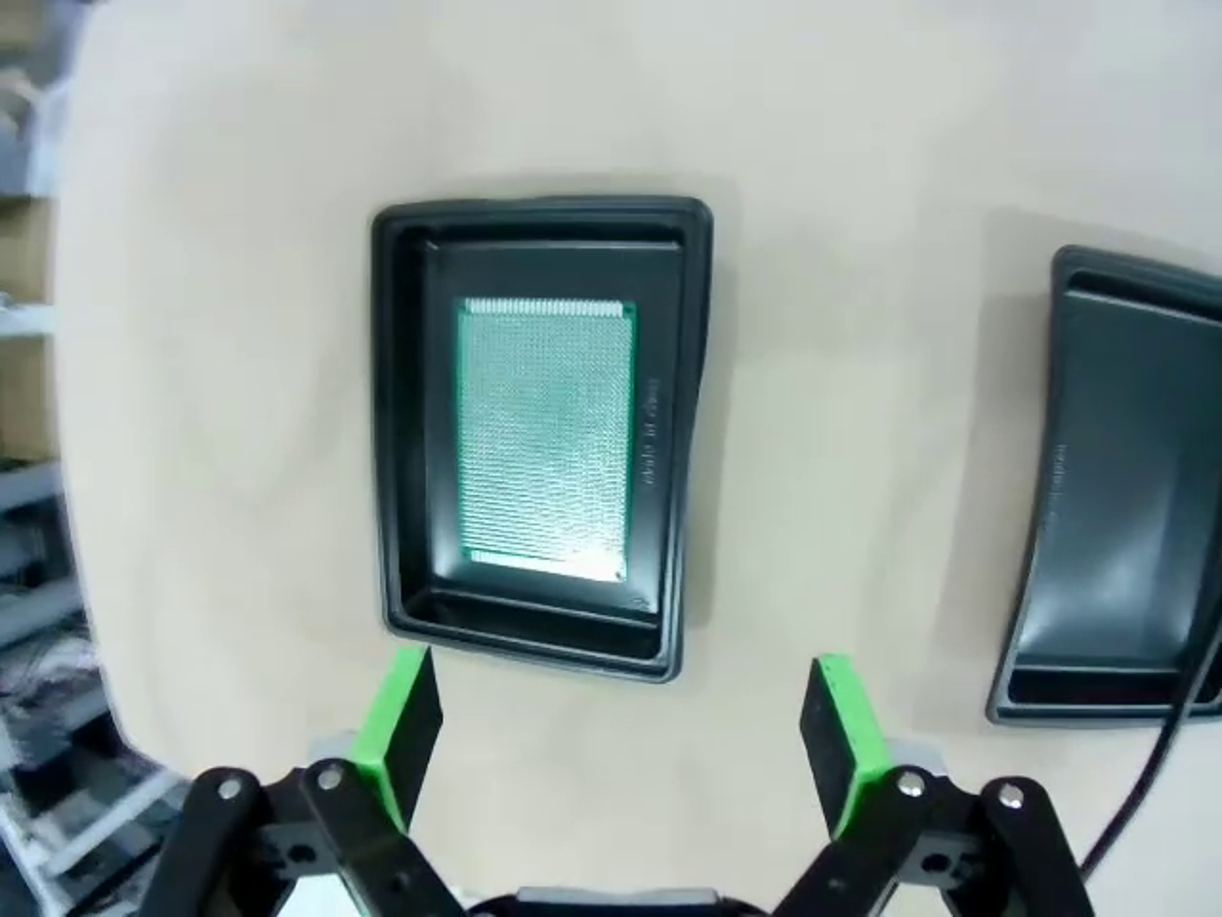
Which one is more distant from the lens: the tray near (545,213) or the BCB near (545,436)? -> BCB
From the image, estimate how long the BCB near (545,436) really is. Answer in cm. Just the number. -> 12.0
